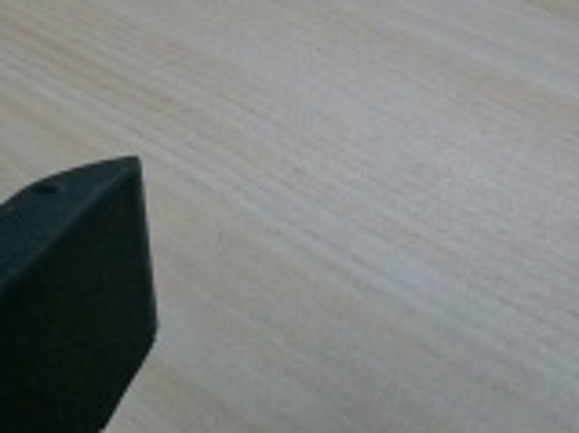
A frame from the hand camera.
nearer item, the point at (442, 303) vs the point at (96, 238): the point at (96, 238)
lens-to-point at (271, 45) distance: 172 millimetres
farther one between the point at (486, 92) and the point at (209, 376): the point at (486, 92)
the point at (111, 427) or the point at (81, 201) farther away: the point at (111, 427)
